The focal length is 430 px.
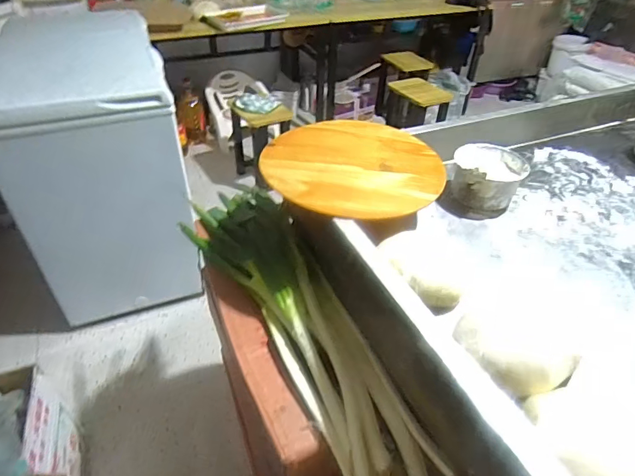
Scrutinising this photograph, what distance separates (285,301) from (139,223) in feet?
3.32

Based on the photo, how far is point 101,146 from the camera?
1.34 meters

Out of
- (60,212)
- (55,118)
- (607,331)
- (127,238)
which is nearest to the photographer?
(607,331)

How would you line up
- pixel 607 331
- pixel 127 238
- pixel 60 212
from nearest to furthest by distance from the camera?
pixel 607 331, pixel 60 212, pixel 127 238

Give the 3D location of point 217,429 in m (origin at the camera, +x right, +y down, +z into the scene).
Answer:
(-0.308, 0.590, 1.308)

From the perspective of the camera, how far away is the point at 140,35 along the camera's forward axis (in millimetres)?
1673

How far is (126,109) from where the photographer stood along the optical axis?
1242mm

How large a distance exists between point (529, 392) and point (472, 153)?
545mm

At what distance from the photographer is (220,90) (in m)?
2.74

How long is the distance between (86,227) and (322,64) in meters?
1.78

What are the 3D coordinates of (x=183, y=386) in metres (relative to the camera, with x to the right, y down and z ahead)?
(-0.453, 0.503, 1.437)

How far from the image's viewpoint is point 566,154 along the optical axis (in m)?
1.13

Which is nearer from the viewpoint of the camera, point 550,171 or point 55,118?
point 550,171

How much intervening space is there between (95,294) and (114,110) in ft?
2.36

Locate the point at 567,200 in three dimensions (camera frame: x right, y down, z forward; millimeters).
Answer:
(563, -85, 959)

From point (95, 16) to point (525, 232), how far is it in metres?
2.37

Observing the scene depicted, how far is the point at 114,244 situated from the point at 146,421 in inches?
24.66

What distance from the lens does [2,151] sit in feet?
3.91

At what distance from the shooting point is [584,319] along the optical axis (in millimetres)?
708

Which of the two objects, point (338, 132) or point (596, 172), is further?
point (596, 172)

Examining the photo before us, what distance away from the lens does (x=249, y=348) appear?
75.8 cm

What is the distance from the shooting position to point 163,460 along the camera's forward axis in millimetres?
1258

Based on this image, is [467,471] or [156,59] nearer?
[467,471]
